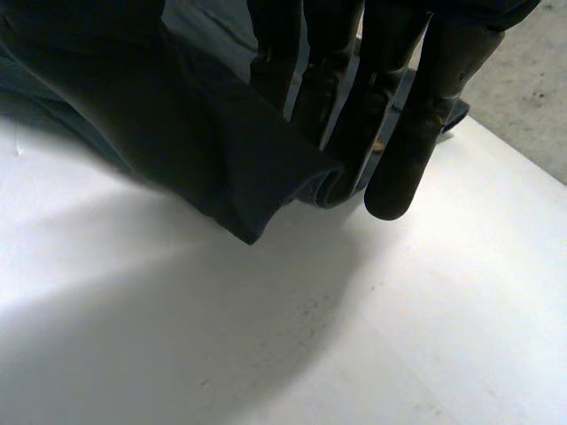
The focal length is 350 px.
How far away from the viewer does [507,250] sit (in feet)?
0.799

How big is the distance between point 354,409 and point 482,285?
0.125 meters

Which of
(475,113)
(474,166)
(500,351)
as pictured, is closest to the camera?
(500,351)

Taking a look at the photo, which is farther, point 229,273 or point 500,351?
point 500,351

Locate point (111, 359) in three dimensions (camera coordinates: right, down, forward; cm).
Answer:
(-4.4, 4.0, 9.1)

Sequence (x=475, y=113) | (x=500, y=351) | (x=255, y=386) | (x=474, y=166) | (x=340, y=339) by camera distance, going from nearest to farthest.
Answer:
(x=255, y=386) < (x=340, y=339) < (x=500, y=351) < (x=474, y=166) < (x=475, y=113)

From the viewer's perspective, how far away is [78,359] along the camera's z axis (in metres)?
0.088

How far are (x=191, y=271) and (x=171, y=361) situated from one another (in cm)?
3.2

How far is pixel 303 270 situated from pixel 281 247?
0.014 metres

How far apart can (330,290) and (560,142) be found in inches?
21.55

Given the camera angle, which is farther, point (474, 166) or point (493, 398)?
point (474, 166)

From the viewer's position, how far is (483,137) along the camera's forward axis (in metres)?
0.497

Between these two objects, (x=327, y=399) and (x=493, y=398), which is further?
(x=493, y=398)

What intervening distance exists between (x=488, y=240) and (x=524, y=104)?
40.1cm

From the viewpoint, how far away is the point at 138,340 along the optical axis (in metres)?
0.097

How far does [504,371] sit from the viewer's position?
15.1 cm

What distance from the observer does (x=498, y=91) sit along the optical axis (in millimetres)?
539

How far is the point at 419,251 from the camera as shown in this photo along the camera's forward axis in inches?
7.48

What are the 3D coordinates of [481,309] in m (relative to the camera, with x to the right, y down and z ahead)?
(0.102, 0.051, 0.176)

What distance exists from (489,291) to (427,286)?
0.048 meters

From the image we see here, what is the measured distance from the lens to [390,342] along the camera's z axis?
13.5 cm

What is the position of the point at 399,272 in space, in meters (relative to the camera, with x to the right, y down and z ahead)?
(0.058, 0.031, 0.170)

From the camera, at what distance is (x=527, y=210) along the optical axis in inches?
13.35
